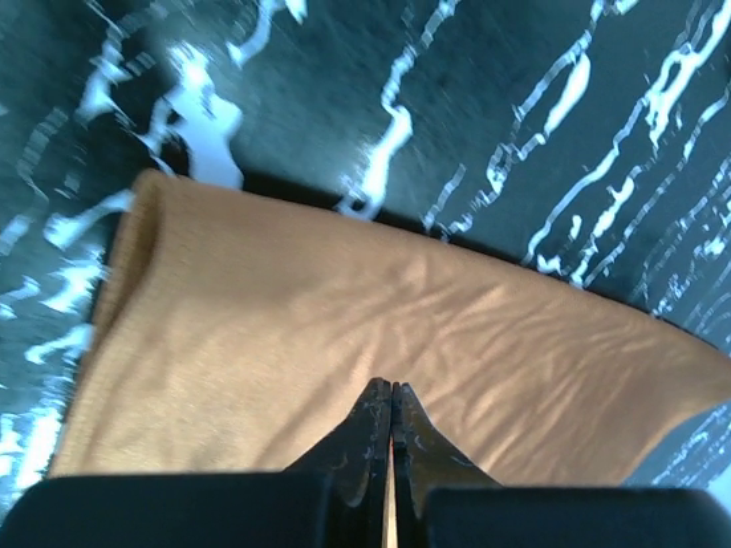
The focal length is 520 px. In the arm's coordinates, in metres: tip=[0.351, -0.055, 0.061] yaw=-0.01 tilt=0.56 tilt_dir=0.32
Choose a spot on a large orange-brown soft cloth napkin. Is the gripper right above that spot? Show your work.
Large orange-brown soft cloth napkin: pixel (250, 312)
Where the gripper would land: (323, 298)
Error right in the picture: about -0.025 m
Error up in the picture: about 0.004 m
Picture right, in the arm's axes = (cos(yaw), sin(yaw)) = (cos(-0.01), sin(-0.01)) = (1.000, -0.010)
Picture up, in the arm's axes = (-sin(yaw), cos(yaw)) = (0.010, 1.000)
Move = error right * picture right + error up * picture up = -0.025 * (1.000, -0.010) + 0.004 * (0.010, 1.000) = (-0.025, 0.004) m
Target = tip + move = (0.351, -0.055) + (-0.025, 0.004) = (0.326, -0.051) m
Length of the move = sqrt((-0.025)^2 + 0.004^2) = 0.025 m
Lined up (within 0.02 m)? 0.025 >= 0.02, so no
